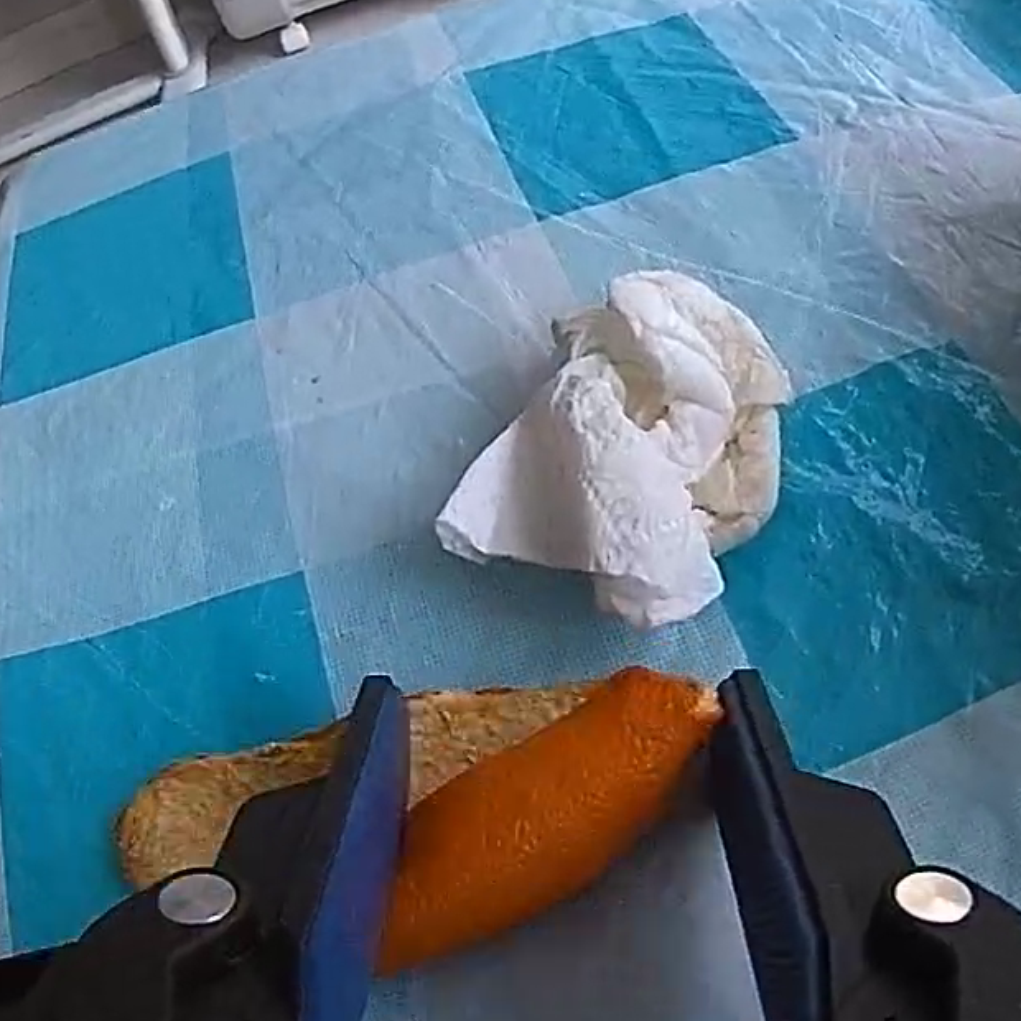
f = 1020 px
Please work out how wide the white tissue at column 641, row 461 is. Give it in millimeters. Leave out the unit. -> 35
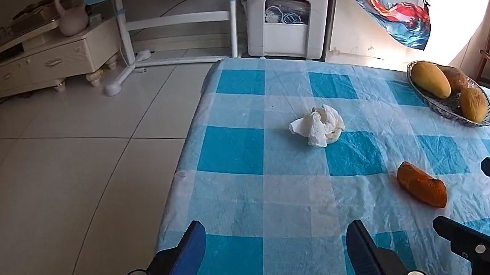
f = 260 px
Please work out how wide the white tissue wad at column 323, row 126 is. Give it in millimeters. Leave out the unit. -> 33
